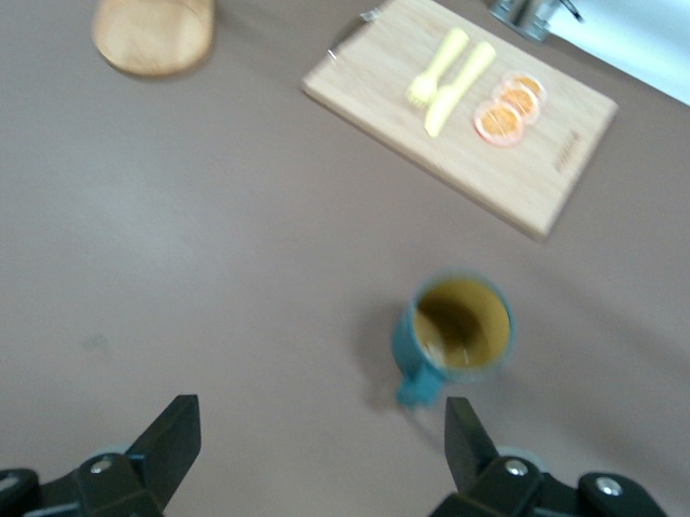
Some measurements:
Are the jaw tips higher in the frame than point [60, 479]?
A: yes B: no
A
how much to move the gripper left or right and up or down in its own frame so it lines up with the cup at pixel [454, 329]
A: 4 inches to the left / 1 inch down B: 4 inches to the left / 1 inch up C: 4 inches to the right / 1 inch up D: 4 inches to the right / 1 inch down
D
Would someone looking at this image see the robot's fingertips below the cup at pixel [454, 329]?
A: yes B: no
A
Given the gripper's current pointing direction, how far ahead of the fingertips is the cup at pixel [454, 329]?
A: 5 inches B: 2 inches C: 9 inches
C
